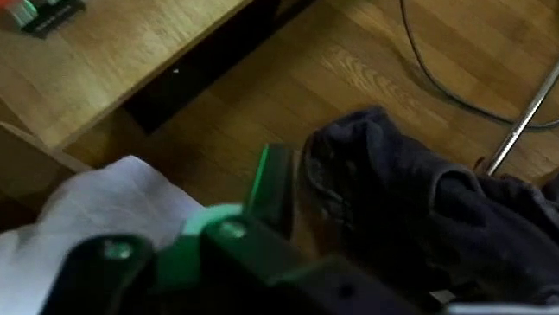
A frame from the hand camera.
Prompt: Given pixel (x=352, y=231) and pixel (x=438, y=183), return the one farther from the camera.
Response: pixel (x=352, y=231)

Prompt: Estimate the distance that separates pixel (x=306, y=9) and pixel (x=51, y=273). Use cm.
Response: 72.2cm

Prompt: Estimate how far from the lens pixel (x=303, y=199) is. Use cm.
Response: 118.9cm

Prompt: Tell me the distance from the viewpoint to pixel (x=51, y=273). Use cm.
Response: 61.1cm

Prompt: How distant is pixel (x=438, y=183) from pixel (x=303, y=199)? Use cm.
Response: 34.5cm

